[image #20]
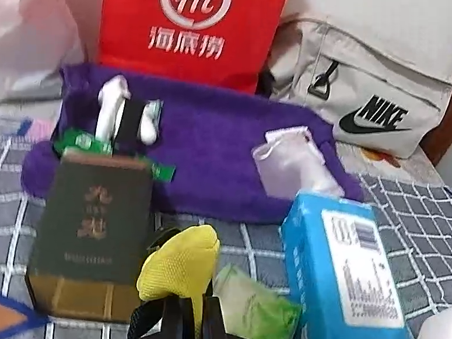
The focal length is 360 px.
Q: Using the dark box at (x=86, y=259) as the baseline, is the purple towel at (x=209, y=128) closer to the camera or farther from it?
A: farther
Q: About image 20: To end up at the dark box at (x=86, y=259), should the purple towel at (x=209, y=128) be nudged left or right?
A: left
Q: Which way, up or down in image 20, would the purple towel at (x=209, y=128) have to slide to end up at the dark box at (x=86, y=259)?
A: down
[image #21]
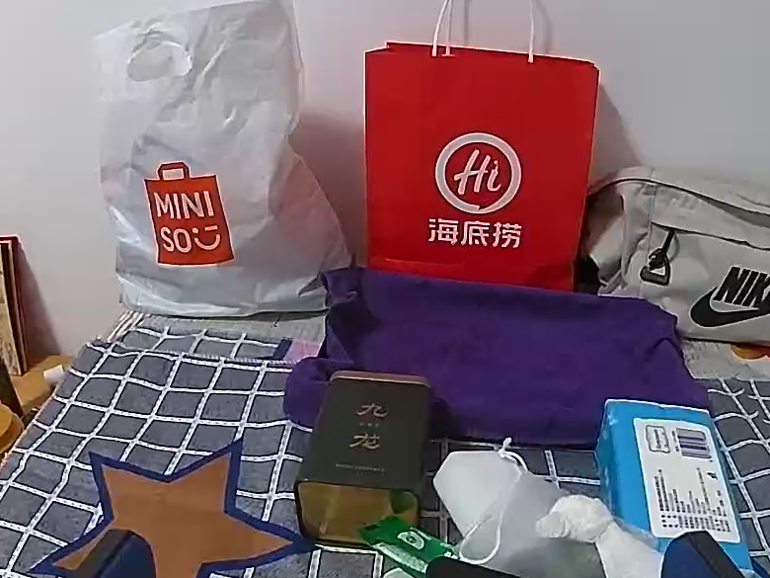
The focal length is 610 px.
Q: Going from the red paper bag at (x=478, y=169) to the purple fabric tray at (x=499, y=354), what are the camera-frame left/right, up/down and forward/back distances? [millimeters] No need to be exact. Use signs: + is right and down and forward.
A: [21, 185, 13]
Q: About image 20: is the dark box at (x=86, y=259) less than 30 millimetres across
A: No
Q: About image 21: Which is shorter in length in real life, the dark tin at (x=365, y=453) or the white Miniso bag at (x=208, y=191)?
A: dark tin
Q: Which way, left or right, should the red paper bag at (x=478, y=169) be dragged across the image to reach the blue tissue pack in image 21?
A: right
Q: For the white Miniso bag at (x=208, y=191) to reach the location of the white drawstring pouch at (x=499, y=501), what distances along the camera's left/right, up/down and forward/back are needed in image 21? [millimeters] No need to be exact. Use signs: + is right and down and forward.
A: [235, 236, -181]
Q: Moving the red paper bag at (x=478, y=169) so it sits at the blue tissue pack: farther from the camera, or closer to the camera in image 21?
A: closer
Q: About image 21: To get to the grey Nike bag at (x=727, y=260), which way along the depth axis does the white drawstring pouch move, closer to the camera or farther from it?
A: farther
